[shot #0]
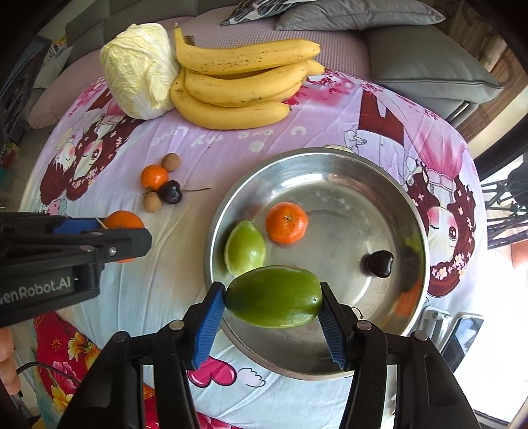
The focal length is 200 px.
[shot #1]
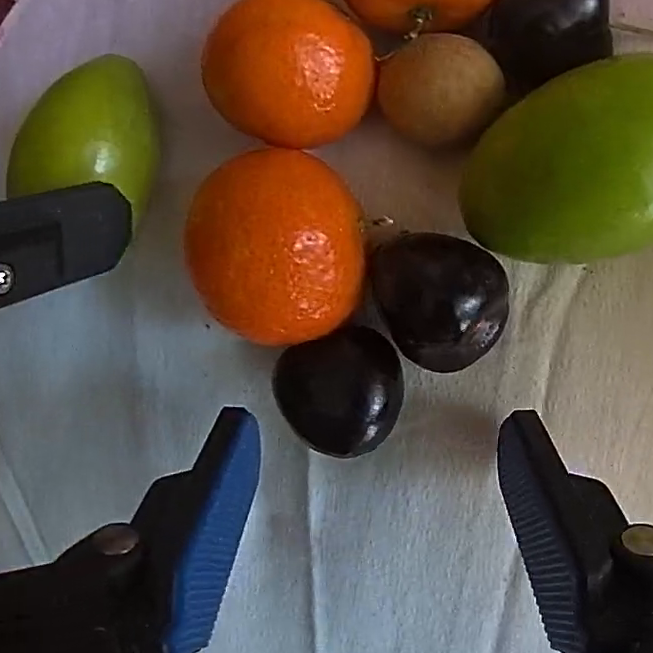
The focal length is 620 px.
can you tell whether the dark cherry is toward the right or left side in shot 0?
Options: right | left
left

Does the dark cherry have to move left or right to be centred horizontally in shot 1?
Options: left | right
left

